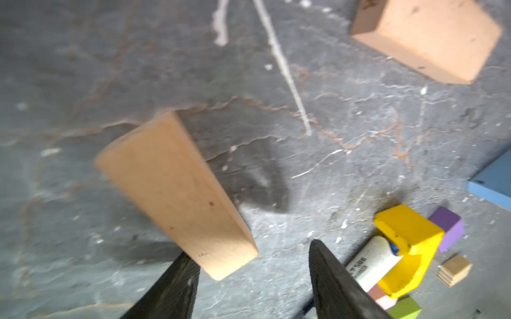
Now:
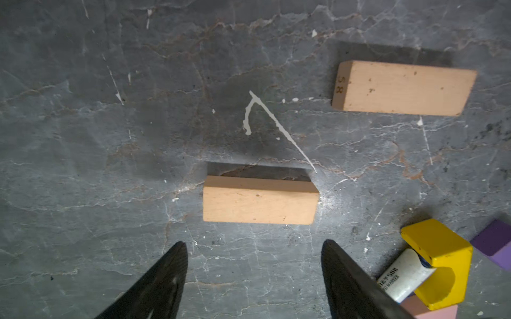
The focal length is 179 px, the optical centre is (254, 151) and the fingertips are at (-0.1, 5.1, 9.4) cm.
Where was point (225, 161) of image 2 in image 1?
[170, 87]
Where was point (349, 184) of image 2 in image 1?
[342, 158]
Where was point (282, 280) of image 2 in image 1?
[239, 284]
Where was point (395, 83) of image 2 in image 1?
[440, 10]
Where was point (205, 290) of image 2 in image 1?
[114, 315]
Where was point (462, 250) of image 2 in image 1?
[436, 236]
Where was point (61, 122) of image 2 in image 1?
out of view
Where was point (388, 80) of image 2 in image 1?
[436, 2]
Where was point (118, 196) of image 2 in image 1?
out of view
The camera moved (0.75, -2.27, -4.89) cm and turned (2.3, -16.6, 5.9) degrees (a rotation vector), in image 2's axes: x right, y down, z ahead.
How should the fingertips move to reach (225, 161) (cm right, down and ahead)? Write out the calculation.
Same point in image 1: (170, 87)
Lens distortion: small
Corrected for the turn = (170, 87) rotated by (-2.3, 16.6, -5.9) degrees = (223, 106)
Parallax in y = 106 - 161 = -55 px
Pixels from centre = 106 - 151 = -45 px
Depth = (focal length * move down - pixels from centre * move ahead) / parallax = (179 * (-2.27) - (-45) * (-4.89)) / (-55) = (-406.33 - 220.05) / (-55) = -626.38 / (-55) = 11.4 cm
Right of the camera = (x - centre x) * depth / focal length = (225 - 254) * 11.4 / 179 = -1.8 cm
Down from the camera = (y - centre y) * depth / focal length = (161 - 151) * 11.4 / 179 = 0.6 cm
From the fingertips = (right, down, depth) - fingertips = (-1.8, 0.6, 11.4) - (-0.1, 5.1, 9.4) = (-1.7, -4.5, 2.0) cm
Between the fingers? no
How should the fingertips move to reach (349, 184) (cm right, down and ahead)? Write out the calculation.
Same point in image 1: (342, 158)
Lens distortion: small
Corrected for the turn = (342, 158) rotated by (-2.3, 16.6, -5.9) degrees = (421, 153)
Parallax in x = 421 - 349 = 72 px
Pixels from centre = 421 - 254 = 167 px
Depth = (focal length * move right - pixels from centre * move ahead) / parallax = (179 * 0.75 - 167 * (-4.89)) / 72 = (134.25 - (-816.63)) / 72 = 950.88 / 72 = 13.2 cm
Right of the camera = (x - centre x) * depth / focal length = (349 - 254) * 13.2 / 179 = 7.0 cm
Down from the camera = (y - centre y) * depth / focal length = (184 - 151) * 13.2 / 179 = 2.4 cm
From the fingertips = (right, down, depth) - fingertips = (7.0, 2.4, 13.2) - (-0.1, 5.1, 9.4) = (7.1, -2.7, 3.8) cm
Between the fingers? no
